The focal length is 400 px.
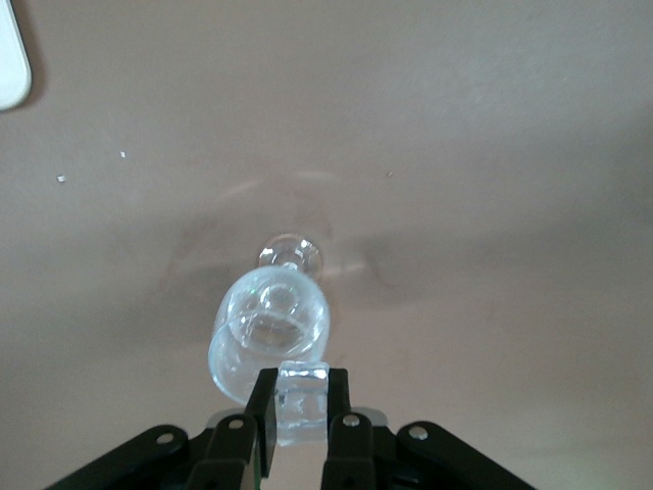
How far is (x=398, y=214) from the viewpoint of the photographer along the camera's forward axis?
0.41 meters

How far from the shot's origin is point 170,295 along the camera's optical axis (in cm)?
42.5

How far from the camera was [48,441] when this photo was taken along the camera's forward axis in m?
0.47

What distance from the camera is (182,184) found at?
1.307 feet

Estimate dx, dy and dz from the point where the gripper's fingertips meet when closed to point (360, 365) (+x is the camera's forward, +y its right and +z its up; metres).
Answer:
(0.285, 0.047, -0.076)

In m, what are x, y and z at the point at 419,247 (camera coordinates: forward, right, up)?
(0.416, 0.096, -0.001)

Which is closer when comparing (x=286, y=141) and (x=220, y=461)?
(x=220, y=461)

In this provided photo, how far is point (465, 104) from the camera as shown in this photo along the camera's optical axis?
383mm

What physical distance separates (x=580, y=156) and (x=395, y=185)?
189 millimetres

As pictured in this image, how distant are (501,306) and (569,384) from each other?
5.26 inches

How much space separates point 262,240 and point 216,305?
8.9cm

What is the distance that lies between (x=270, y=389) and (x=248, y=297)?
13.6cm

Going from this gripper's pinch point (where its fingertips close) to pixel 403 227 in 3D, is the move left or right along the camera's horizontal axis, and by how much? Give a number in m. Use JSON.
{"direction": "right", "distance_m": 0.088}

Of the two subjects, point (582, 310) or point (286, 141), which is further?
point (582, 310)

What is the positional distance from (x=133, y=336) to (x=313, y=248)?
22.5cm

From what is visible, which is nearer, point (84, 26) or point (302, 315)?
point (302, 315)

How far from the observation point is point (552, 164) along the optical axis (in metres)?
0.40

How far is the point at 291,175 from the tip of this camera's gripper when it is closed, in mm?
270

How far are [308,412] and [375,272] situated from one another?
0.28 m

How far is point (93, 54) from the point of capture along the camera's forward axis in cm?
37.0

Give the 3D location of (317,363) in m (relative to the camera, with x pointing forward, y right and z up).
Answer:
(0.161, -0.005, -0.048)

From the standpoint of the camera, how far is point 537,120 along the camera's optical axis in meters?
0.39

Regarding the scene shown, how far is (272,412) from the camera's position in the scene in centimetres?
14.1

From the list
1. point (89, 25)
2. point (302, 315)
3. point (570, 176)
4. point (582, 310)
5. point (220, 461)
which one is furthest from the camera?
point (582, 310)

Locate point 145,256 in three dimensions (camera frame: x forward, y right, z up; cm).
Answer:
(41.5, -19.4, -1.1)

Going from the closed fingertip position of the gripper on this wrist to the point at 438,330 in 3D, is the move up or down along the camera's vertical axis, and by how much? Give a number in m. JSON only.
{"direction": "down", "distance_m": 0.033}

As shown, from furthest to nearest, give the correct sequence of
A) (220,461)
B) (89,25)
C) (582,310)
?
(582,310) > (89,25) > (220,461)
